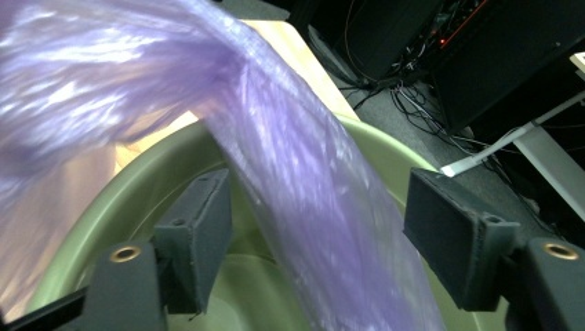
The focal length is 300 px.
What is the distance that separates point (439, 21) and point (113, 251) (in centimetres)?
195.7

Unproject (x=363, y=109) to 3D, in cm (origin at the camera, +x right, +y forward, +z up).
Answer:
(39.0, 163.2, 30.4)

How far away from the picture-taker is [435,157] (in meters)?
1.666

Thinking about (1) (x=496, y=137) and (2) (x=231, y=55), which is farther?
(1) (x=496, y=137)

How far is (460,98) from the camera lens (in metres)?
1.631

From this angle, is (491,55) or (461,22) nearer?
(491,55)

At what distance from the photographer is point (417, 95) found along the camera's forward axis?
191.6 centimetres

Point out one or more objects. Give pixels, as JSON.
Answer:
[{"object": "bag", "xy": [304, 179]}]

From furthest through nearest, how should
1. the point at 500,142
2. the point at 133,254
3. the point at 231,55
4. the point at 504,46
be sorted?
the point at 500,142
the point at 504,46
the point at 231,55
the point at 133,254

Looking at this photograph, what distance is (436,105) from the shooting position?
1.931m

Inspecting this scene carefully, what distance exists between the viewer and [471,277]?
0.066 meters

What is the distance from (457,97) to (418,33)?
0.464 m

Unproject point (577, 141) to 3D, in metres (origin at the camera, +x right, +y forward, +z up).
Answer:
(1.442, 1.506, 0.122)

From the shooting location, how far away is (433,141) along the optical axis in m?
1.745

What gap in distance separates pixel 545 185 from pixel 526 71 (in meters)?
0.809

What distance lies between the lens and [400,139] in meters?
1.622

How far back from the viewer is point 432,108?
1.900 meters

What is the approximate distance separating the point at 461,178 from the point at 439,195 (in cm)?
181.8
